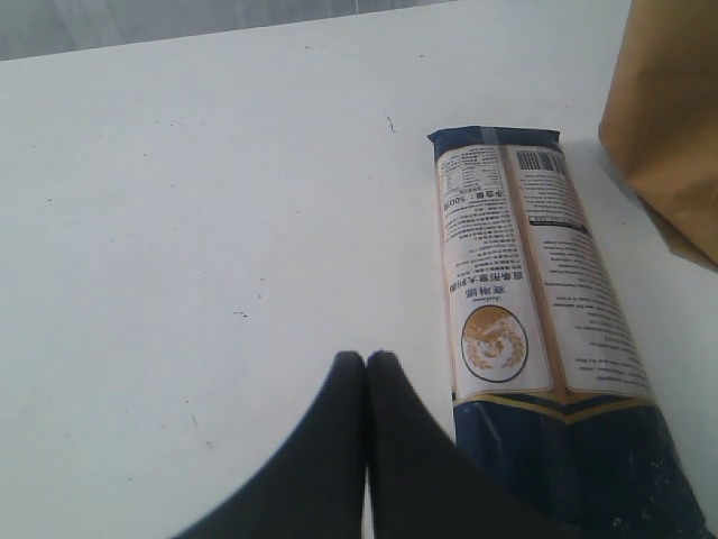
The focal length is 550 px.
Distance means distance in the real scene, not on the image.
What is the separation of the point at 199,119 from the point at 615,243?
36.1 centimetres

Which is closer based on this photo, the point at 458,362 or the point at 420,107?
the point at 458,362

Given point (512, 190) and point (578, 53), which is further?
point (578, 53)

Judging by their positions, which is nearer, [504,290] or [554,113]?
[504,290]

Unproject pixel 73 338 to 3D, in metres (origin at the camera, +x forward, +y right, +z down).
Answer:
(0.320, -0.163, 0.054)

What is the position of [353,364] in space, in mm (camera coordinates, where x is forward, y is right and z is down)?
(109, -1, 24)

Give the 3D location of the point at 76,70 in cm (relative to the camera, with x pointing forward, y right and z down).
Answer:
(61.4, -30.9, -19.2)

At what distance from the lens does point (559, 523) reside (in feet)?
0.69

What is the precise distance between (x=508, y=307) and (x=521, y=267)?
2.8 cm

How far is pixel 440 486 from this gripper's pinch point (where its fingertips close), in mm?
51

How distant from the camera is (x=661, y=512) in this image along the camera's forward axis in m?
0.21

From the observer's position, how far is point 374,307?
12.54 inches

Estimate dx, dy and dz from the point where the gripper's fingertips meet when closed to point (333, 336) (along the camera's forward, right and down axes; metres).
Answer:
(0.185, -0.015, 0.019)

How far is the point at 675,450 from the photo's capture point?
238 mm

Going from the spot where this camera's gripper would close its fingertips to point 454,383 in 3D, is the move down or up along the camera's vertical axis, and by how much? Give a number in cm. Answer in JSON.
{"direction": "down", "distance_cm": 3.5}

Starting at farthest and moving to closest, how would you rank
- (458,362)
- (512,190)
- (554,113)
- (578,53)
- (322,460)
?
(578,53) > (554,113) > (512,190) > (458,362) > (322,460)

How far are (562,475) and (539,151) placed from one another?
0.733ft

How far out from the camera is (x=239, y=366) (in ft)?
0.97

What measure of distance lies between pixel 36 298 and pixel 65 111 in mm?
264

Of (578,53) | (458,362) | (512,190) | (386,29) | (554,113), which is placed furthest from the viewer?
(386,29)

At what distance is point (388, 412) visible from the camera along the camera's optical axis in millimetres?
89

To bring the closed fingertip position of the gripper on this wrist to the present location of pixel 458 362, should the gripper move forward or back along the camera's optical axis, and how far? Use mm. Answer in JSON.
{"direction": "forward", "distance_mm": 150}

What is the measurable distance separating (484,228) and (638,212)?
4.60 inches

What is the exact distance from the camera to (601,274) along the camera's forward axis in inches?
11.91

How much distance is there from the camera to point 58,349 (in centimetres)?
31.4

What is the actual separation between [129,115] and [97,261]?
206 mm

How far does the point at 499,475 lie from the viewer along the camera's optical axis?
0.23m
